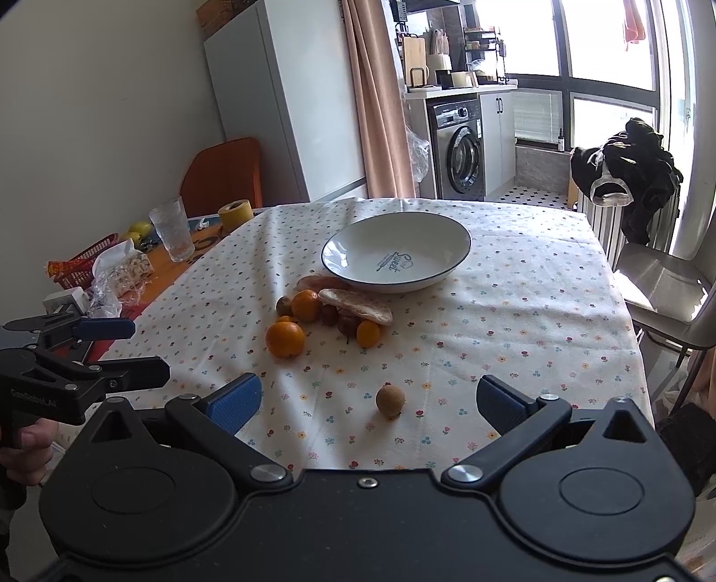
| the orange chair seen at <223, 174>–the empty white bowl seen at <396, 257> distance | 44.1 inches |
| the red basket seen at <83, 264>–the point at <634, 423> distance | 37.6 inches |
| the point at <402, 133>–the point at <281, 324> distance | 51.5 inches |
